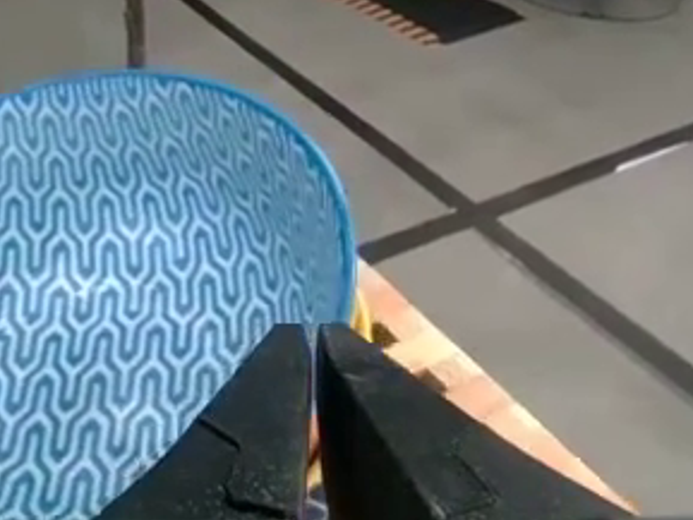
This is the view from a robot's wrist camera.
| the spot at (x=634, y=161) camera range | 8 ft |
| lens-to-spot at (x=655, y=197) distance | 7 ft |
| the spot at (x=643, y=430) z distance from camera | 5 ft |
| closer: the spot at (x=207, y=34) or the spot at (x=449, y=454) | the spot at (x=449, y=454) |
